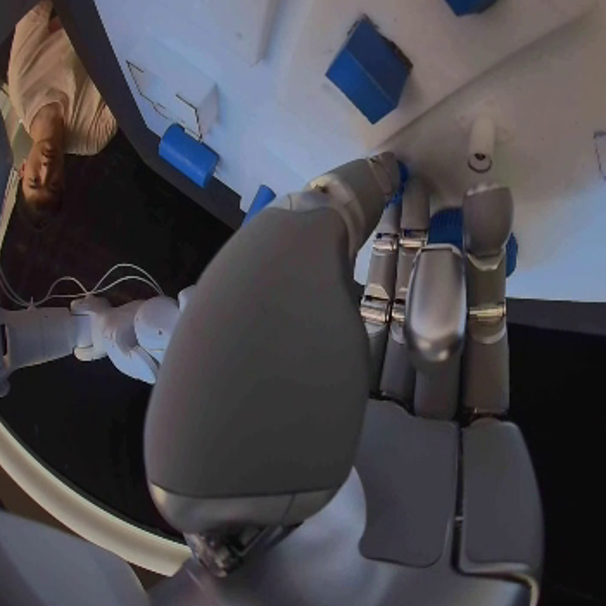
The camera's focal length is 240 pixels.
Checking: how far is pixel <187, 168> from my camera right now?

20.1 centimeters.

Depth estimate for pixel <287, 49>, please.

7.5 centimeters.

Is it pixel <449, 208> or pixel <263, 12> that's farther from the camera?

Pixel <449, 208>.

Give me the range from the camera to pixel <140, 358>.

30.7 centimeters.

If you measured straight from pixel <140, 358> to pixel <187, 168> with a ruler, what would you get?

23.9 centimeters.

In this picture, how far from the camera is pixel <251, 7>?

5.7 centimeters.

